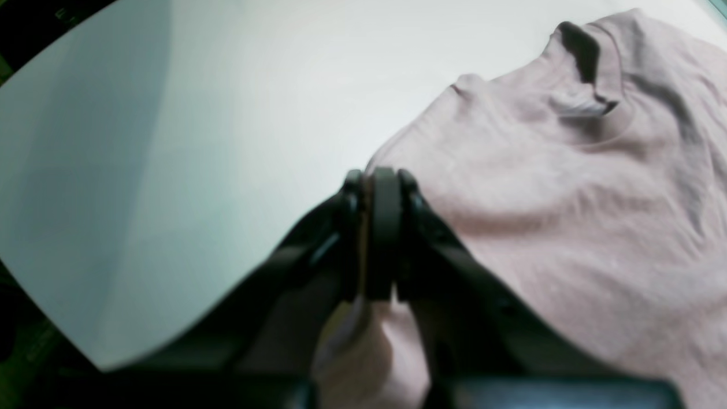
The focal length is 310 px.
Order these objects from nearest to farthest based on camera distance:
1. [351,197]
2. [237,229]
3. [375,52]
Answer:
[351,197]
[237,229]
[375,52]

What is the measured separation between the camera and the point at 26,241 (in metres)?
0.164

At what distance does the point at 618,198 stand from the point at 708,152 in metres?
0.110

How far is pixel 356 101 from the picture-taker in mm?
228

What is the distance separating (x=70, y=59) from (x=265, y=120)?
0.442ft

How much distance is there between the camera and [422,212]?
9.5 centimetres

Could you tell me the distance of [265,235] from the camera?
179mm

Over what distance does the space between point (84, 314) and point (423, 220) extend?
0.567 feet

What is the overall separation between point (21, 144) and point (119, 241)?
0.289 feet

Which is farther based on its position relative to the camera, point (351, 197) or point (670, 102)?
point (670, 102)

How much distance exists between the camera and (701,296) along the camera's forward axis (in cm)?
20.0

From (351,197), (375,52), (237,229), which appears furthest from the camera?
(375,52)

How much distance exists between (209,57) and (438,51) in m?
0.177

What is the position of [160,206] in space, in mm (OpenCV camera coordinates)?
(-114, 1, 179)

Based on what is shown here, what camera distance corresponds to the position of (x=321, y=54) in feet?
0.796

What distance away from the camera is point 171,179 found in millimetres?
186

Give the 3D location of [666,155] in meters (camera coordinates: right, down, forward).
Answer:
(0.244, -0.040, 0.243)

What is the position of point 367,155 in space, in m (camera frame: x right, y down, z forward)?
(0.003, -0.033, 0.210)

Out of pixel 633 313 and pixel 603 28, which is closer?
pixel 633 313

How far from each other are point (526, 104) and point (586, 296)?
14.9cm

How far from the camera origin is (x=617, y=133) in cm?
24.2

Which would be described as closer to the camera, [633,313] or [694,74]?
[633,313]

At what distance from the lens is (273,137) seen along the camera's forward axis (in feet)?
0.678
